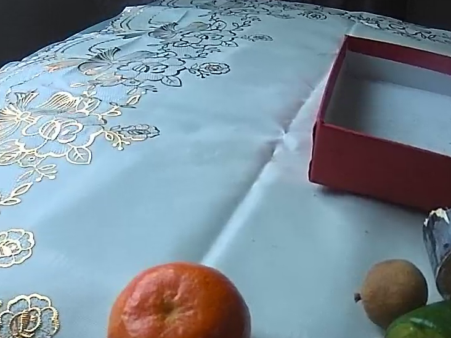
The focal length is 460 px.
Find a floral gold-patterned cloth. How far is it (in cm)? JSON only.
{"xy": [148, 138], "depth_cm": 27.3}
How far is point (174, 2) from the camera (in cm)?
59.8
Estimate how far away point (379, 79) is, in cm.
34.8
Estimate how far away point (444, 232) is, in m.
0.169
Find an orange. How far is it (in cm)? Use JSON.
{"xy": [179, 322], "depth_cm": 13.0}
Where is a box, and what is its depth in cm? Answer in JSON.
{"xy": [422, 130], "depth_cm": 28.1}
